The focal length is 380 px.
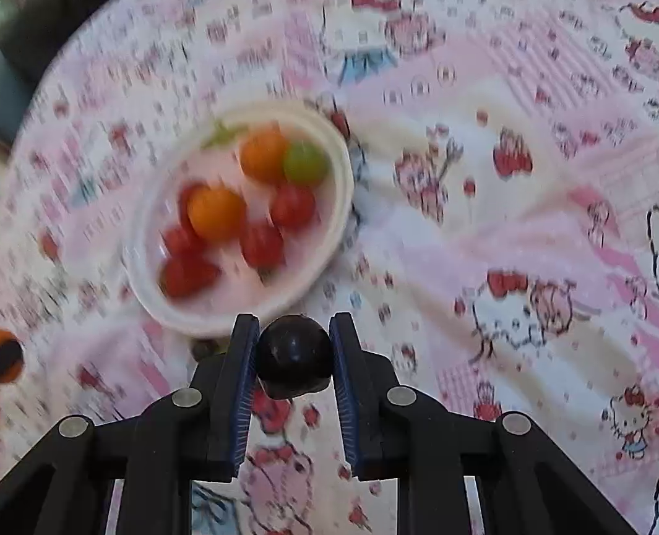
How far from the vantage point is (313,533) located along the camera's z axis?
17.3 cm

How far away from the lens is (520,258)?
0.655 ft

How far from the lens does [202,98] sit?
344 millimetres

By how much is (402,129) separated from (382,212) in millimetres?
60

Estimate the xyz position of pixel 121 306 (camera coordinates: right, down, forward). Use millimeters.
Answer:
(-176, 37, 292)

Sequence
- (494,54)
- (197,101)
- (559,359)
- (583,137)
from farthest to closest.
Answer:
(197,101) > (494,54) > (583,137) > (559,359)

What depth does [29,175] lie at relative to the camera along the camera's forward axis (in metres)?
0.391

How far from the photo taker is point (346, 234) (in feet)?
0.806

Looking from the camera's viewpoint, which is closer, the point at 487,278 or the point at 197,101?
the point at 487,278

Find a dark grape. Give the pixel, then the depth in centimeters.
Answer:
(294, 362), 10.6 centimeters

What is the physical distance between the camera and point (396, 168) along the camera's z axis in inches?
9.85

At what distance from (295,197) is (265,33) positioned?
0.770 feet

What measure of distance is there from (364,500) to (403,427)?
0.431 ft

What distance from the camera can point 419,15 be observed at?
0.276 metres

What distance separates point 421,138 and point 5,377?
0.334 metres

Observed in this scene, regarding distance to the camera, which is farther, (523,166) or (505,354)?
(523,166)

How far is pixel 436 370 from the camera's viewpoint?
19.5 centimetres

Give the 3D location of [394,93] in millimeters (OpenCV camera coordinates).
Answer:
(50, -127, 259)
